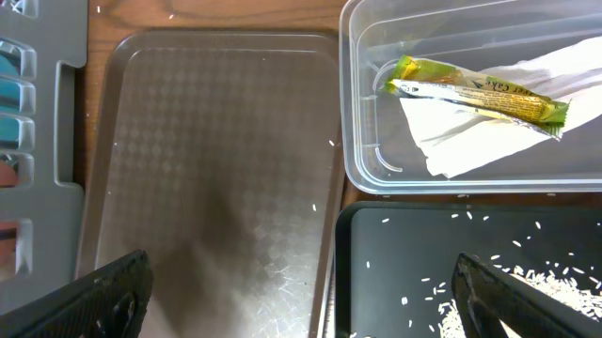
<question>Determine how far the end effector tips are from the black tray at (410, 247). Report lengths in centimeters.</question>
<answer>about 21.1 cm</answer>
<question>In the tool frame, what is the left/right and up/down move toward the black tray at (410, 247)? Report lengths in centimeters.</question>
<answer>10.1 cm right and 10.9 cm down</answer>
